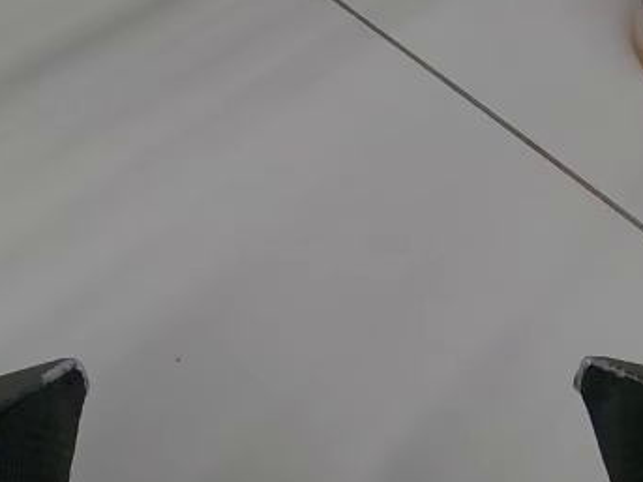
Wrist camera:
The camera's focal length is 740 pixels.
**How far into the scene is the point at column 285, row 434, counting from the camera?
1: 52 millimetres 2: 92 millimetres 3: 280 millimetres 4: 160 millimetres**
4

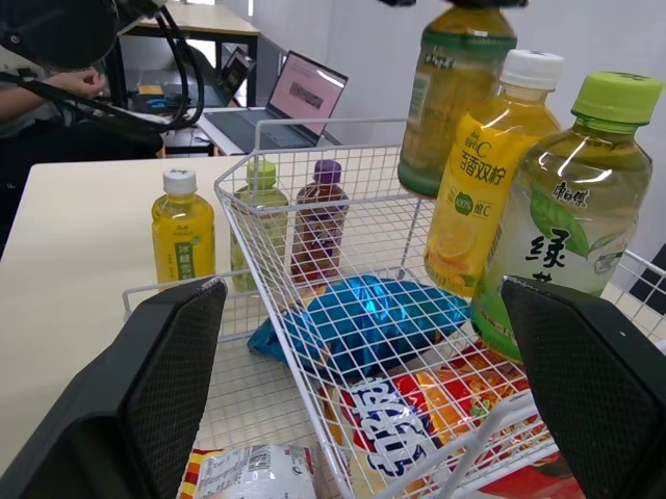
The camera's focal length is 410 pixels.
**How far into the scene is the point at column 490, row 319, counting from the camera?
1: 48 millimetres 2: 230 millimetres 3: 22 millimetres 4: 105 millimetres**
2

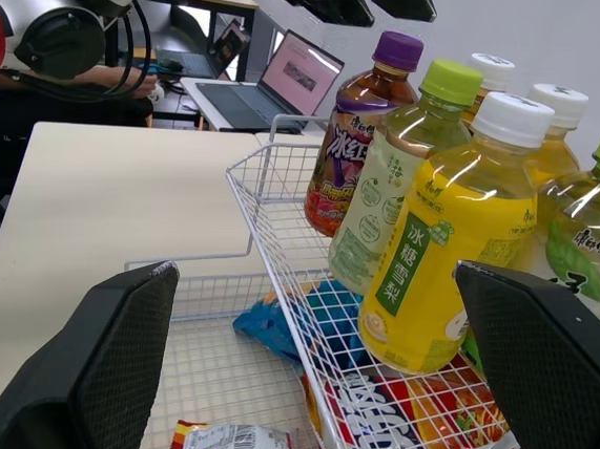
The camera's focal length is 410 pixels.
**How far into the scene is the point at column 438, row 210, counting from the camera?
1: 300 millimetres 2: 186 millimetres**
2

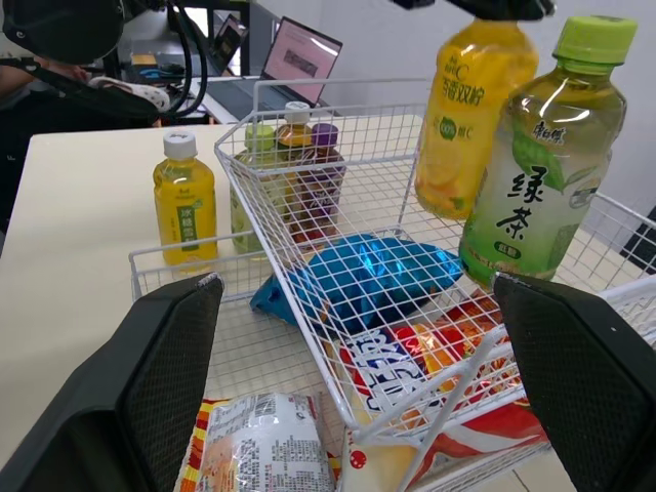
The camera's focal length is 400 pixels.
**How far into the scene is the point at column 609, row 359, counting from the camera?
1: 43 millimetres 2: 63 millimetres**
2

